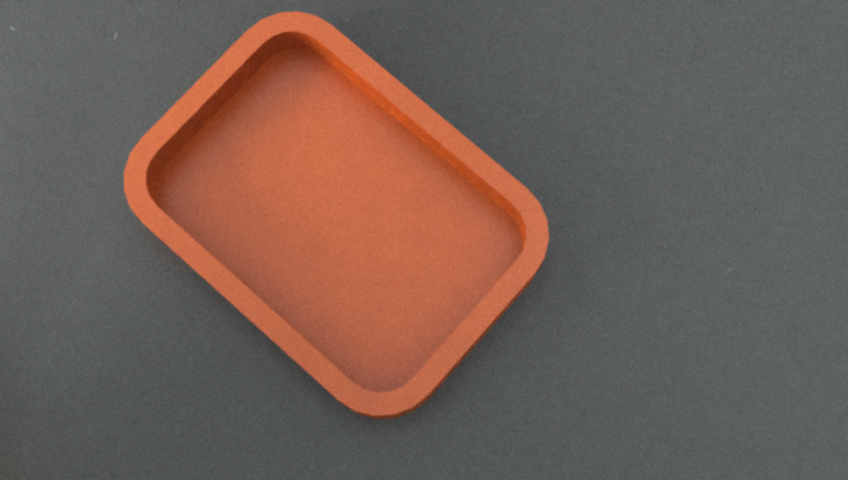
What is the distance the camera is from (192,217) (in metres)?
0.356

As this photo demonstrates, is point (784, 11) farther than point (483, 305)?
Yes

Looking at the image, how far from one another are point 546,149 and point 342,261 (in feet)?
0.254

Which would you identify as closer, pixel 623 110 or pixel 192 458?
pixel 192 458

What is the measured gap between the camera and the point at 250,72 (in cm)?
36.3

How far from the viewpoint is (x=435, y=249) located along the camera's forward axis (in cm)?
35.3

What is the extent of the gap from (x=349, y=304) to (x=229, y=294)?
1.51 inches

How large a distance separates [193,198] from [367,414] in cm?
9.2

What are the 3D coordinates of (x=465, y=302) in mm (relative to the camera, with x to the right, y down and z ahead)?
(13, 20, 349)

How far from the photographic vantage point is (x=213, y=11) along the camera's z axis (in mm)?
375

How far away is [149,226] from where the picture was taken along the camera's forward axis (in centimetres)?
34.1

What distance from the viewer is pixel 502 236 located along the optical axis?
354 millimetres

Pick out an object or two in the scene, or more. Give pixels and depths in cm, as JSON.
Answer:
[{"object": "tray", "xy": [337, 213], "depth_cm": 35.6}]

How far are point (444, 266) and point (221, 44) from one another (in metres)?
0.109

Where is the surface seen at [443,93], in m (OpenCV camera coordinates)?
(0.007, -0.049, 0.368)

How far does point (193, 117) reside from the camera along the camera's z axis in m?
0.351

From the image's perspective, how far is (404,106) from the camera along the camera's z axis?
1.147ft
